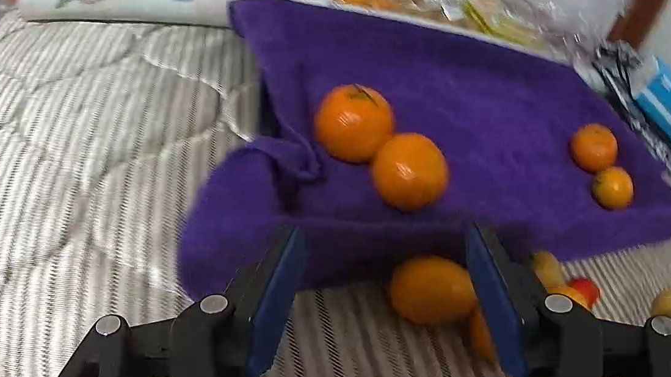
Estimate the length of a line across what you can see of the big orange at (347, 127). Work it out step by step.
True size ≈ 4.2 cm
Opposite edges: (327, 151), (378, 93)
Apparent size = √((378 - 327)² + (151 - 93)²) = 77 px
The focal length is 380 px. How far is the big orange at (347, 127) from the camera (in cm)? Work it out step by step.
Distance = focal length · true size / apparent size = 380 · 4.2 / 77 = 20.7 cm
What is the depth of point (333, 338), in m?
0.142
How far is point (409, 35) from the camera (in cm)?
31.6
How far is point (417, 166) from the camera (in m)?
0.186
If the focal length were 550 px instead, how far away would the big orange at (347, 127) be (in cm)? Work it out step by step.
Distance = focal length · true size / apparent size = 550 · 4.2 / 77 = 30.0 cm
